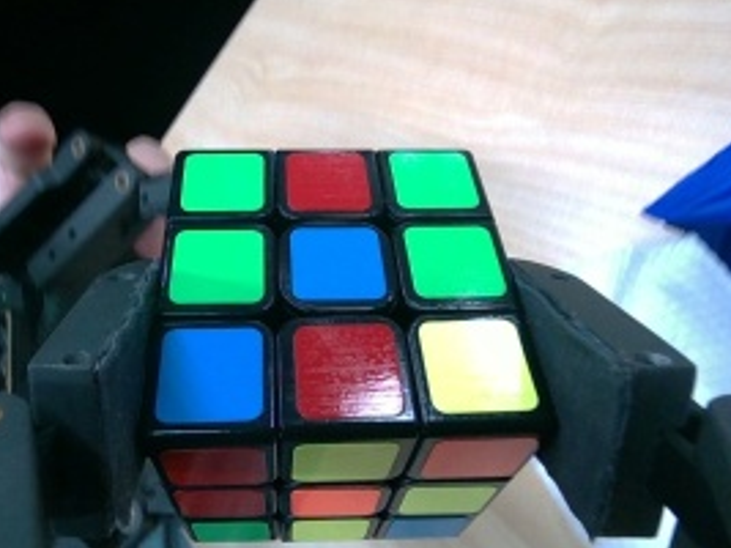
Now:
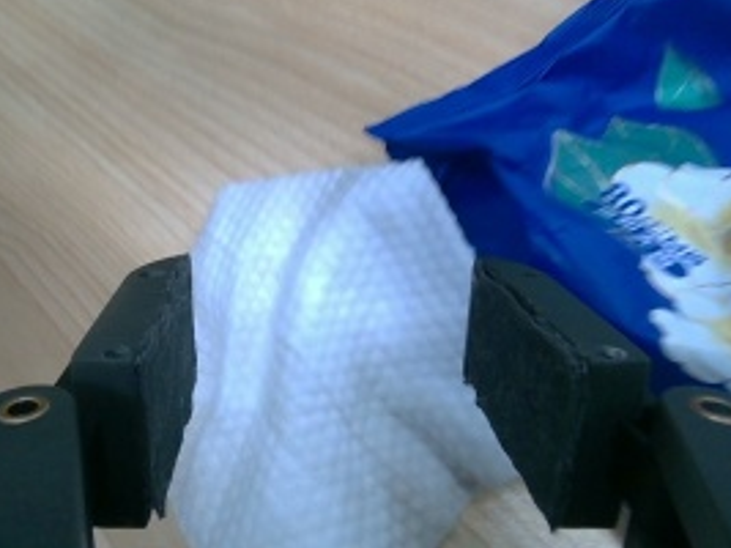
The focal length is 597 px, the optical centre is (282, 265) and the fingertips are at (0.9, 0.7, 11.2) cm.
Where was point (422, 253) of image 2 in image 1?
[715, 309]
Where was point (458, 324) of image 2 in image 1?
out of view
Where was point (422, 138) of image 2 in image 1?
[695, 211]
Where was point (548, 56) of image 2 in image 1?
out of view
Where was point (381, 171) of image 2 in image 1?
[663, 249]
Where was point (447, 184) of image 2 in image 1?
[724, 253]
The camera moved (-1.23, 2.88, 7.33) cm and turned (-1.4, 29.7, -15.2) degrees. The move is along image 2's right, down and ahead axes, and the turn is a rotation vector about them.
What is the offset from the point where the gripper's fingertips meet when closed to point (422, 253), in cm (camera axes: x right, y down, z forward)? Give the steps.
Same point in image 1: (715, 309)
Lens distortion: small
With the camera's turn undone = (715, 309) rotated by (1.4, -29.7, 15.2) degrees = (331, 342)
Shift in x = 331 − 422 = -91 px
Pixels from centre = 331 − 282 = 49 px
Depth = (focal length × move right − pixels from centre × move ahead) / shift = (597 × (-1.23) − 49 × 7.33) / (-91) = (-734.31 − 359.17) / (-91) = -1093.48 / (-91) = 12.0 cm
Right of the camera = (x − centre x) × depth / focal length = (422 − 282) × 12.0 / 597 = 2.8 cm
Down from the camera = (y − centre y) × depth / focal length = (253 − 265) × 12.0 / 597 = -0.2 cm
Offset = (right, down, depth) − fingertips = (2.8, -0.2, 12.0) − (0.9, 0.7, 11.2) = (1.9, -0.9, 0.8) cm
Is that point where the fingertips would close? maybe
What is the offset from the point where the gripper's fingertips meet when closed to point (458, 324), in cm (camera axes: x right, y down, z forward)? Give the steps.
Same point in image 1: out of view, so can't triangulate
Depth ≈ 12.6 cm
Right of the camera = (x − centre x) × depth / focal length = (458 − 282) × 12.6 / 597 = 3.7 cm
Down from the camera = (y − centre y) × depth / focal length = (324 − 265) × 12.6 / 597 = 1.2 cm
Offset = (right, down, depth) − fingertips = (3.7, 1.2, 12.6) − (0.9, 0.7, 11.2) = (2.8, 0.5, 1.4) cm
Is that point where the fingertips would close? maybe
